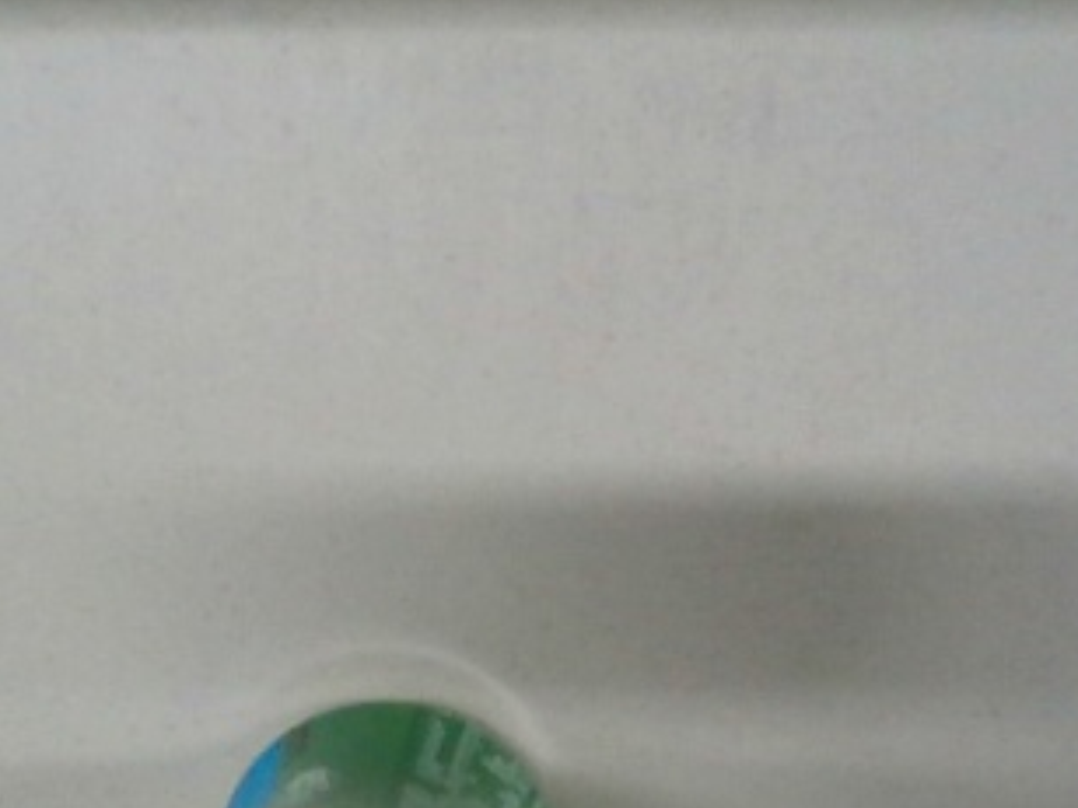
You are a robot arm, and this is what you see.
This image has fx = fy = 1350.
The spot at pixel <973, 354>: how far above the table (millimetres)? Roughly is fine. 0
